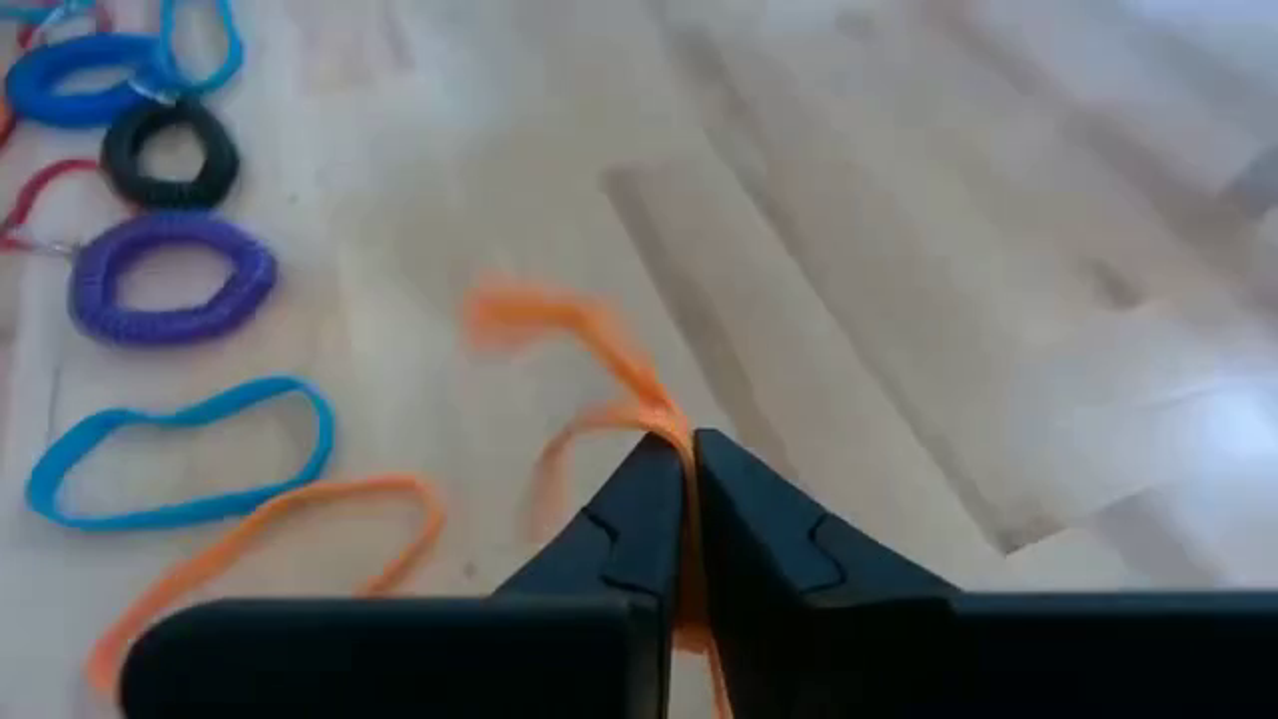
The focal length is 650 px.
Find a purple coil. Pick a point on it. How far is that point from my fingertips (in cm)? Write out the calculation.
Where the fingertips would meet: at (697, 466), depth ≈ 10.9 cm
Purple coil: at (184, 326), depth ≈ 18.5 cm
Ahead = object depth − fingertip depth = 18.5 − 10.9 = 7.6 cm
Right of the fingertips ≈ -13.9 cm
Down from the fingertips ≈ -2.7 cm
Total distance = √(ahead² + right² + down²) = √(7.6² + (-13.9)² + (-2.7)²) = 16.1 cm
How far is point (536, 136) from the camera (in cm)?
23.6
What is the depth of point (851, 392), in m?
0.181
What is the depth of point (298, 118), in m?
0.241
